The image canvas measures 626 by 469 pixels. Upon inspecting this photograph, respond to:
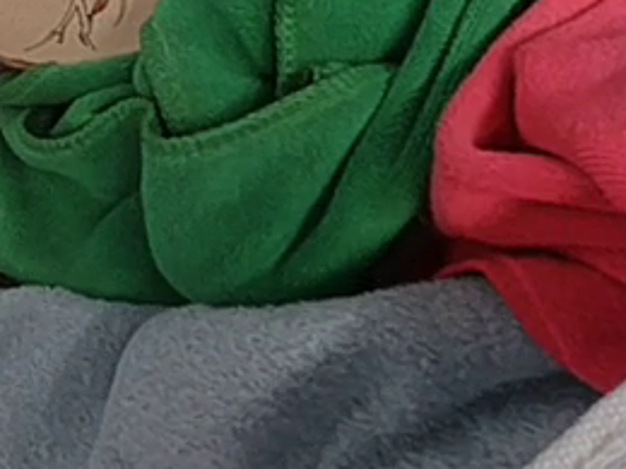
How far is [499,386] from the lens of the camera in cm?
18.7

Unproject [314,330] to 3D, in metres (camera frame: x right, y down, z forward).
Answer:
(0.000, 0.022, 0.193)

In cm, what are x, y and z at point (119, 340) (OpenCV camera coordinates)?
(-6.2, 3.3, 25.6)

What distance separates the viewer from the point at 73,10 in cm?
30.5

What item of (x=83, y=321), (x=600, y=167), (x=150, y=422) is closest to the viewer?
(x=600, y=167)

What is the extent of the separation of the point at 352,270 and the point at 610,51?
3.55 inches

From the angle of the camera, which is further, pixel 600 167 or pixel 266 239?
pixel 266 239

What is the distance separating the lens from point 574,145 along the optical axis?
0.16 meters

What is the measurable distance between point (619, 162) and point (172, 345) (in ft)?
0.40

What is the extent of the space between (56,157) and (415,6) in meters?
0.12

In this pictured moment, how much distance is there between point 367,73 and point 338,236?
4.4cm

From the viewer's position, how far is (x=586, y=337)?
17.5cm

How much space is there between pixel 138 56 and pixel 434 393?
0.475ft

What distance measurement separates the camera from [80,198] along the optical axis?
0.27 metres

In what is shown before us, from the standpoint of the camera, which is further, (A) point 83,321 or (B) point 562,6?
(A) point 83,321

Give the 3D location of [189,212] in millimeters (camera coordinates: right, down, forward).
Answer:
(-34, -6, 223)

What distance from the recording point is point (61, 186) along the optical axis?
0.28m

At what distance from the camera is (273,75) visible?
0.24 metres

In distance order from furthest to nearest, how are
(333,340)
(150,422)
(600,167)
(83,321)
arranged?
(83,321) → (150,422) → (333,340) → (600,167)

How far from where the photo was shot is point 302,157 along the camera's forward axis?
21.6 centimetres

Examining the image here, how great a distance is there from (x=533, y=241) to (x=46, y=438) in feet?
0.57

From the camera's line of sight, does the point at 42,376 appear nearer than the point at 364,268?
No

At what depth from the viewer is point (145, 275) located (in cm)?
26.5
